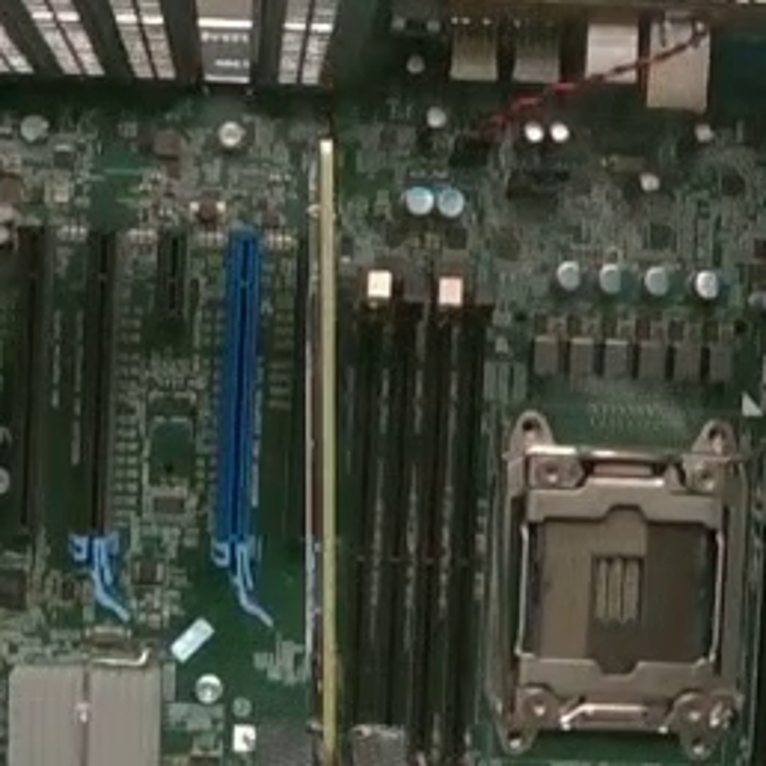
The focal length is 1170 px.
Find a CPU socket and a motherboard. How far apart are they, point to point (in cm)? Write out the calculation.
CPU socket: pixel (619, 598), depth ≈ 34.9 cm
Motherboard: pixel (619, 467), depth ≈ 34.8 cm
Gap across the image ≈ 3.9 cm
Depth gap = 34.9 - 34.8 = 0.1 cm
Straight-line distance = sqrt(gap across the image^2 + depth gap^2) = sqrt(3.9^2 + 0.1^2) = 3.9 cm
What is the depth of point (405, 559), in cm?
34.8
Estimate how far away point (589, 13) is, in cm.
32.0
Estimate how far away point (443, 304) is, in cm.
33.2
